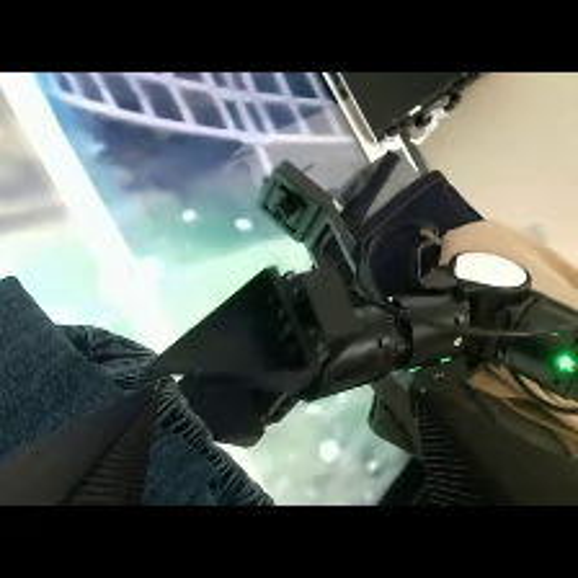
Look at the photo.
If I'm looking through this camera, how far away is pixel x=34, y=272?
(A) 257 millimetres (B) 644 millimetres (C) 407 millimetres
C
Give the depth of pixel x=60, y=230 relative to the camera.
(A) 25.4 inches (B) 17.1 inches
B
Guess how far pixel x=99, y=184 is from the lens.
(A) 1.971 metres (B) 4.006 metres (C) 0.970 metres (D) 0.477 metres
D
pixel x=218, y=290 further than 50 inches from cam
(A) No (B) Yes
A
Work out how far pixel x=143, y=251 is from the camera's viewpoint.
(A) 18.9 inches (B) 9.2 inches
A
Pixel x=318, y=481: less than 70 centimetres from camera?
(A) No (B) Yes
B
